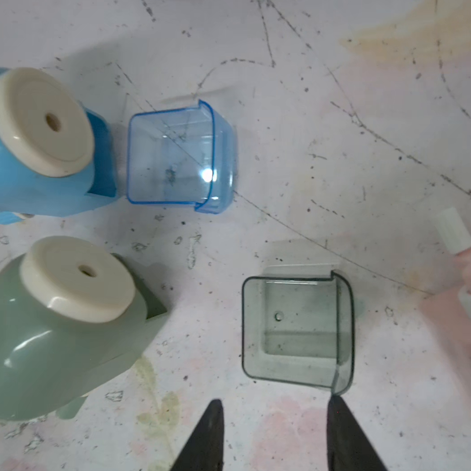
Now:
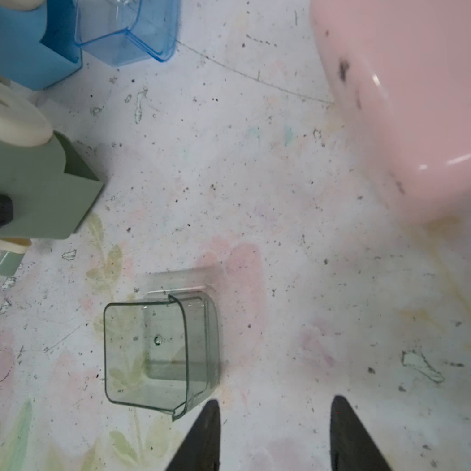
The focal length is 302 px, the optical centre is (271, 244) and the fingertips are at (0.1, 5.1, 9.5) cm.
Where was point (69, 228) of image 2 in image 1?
[118, 375]
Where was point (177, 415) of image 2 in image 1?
out of view
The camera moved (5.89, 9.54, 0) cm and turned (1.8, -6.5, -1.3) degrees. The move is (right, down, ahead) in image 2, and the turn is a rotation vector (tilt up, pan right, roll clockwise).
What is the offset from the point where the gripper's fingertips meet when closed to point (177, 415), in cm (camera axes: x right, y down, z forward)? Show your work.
Same point in image 1: out of view, so can't triangulate
Depth: about 16.7 cm
Right of the camera: about -5.2 cm
Down from the camera: about 8.9 cm
Offset = (right, down, depth) - fingertips = (-5.2, 8.9, 16.7) - (0.1, 5.1, 9.5) = (-5.3, 3.8, 7.2) cm
Between the fingers? no
